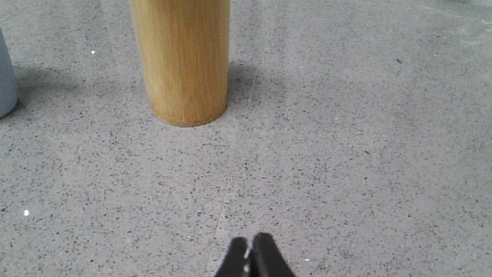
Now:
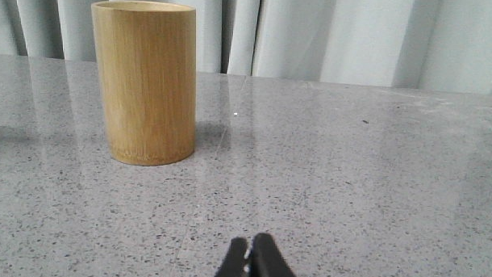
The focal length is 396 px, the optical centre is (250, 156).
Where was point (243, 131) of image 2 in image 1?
[274, 76]
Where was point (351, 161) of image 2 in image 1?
[374, 122]
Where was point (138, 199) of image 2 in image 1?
[180, 170]
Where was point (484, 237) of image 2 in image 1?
[476, 223]
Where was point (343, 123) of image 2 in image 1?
[376, 63]
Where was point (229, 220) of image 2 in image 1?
[257, 196]
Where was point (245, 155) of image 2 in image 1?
[274, 112]
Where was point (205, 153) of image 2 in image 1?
[236, 110]
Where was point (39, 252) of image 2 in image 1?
[107, 227]
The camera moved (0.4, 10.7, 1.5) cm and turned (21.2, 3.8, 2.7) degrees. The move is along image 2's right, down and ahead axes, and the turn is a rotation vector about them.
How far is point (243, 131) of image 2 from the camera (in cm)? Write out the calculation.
Same point in image 1: (274, 76)
Lens distortion: small
Corrected for the turn = (274, 76) rotated by (-21.2, -3.8, -2.7) degrees = (247, 224)
Disparity in y = 224 - 131 = 93 px
Pixels from centre = 224 - 156 = 68 px
Depth = (focal length × move down - pixels from centre × move ahead) / disparity = (396 × 10.7 - 68 × 1.5) / 93 = (4237.2 - 102) / 93 = 4135.2 / 93 = 44.5 cm
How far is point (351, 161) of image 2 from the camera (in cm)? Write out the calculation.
Same point in image 1: (374, 122)
Lens distortion: small
Corrected for the turn = (374, 122) rotated by (-21.2, -3.8, -2.7) degrees = (351, 266)
Disparity in y = 266 - 161 = 105 px
Pixels from centre = 266 - 156 = 110 px
Depth = (focal length × move down - pixels from centre × move ahead) / disparity = (396 × 10.7 - 110 × 1.5) / 105 = (4237.2 - 165) / 105 = 4072.2 / 105 = 38.8 cm
